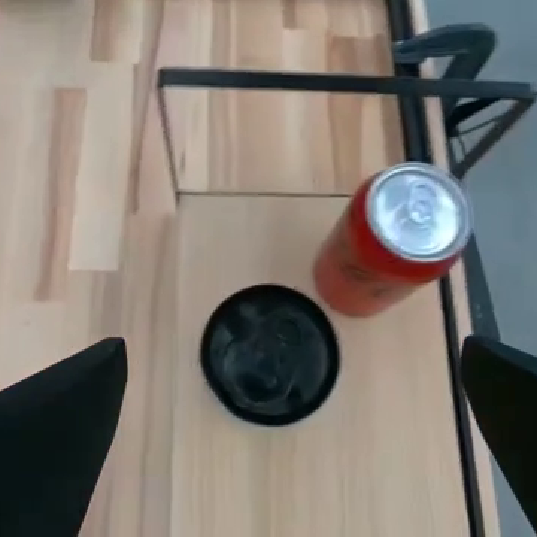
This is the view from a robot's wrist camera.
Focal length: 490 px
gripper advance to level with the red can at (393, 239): 137 millimeters
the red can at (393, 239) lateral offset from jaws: 58 millimeters right
